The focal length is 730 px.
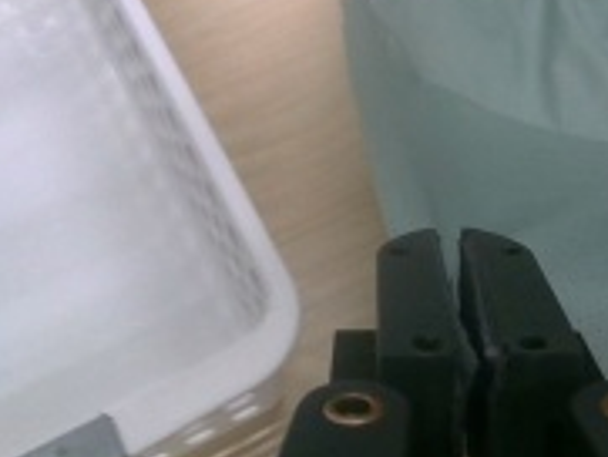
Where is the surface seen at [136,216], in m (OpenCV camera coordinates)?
(-0.058, -0.004, 0.263)

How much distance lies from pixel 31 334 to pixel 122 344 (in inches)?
1.19

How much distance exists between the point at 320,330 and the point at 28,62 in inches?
6.44

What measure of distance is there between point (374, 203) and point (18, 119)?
13.9 centimetres

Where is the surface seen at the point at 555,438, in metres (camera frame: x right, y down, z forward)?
(0.027, 0.023, 0.075)

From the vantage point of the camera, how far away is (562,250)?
0.790 ft

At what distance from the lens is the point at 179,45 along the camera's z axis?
302 millimetres

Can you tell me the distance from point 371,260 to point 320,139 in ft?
0.18

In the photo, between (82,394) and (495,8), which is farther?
(495,8)

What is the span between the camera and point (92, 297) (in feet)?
0.82

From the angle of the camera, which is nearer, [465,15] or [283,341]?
[283,341]

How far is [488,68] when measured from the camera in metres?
0.28

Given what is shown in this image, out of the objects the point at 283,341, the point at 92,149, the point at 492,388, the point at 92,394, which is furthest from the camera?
the point at 92,149

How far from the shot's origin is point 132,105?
0.29 m

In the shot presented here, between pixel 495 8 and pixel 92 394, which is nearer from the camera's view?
pixel 92 394

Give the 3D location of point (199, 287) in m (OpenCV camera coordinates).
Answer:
(-0.034, 0.020, 0.248)

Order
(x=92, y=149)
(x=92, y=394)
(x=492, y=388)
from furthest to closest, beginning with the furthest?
(x=92, y=149) > (x=92, y=394) > (x=492, y=388)

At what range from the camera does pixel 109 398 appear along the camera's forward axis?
23.2cm

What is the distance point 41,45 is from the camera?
11.98 inches

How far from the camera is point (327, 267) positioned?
249mm

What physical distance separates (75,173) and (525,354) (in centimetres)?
22.6

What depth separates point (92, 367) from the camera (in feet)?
0.78

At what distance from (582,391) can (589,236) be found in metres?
0.18
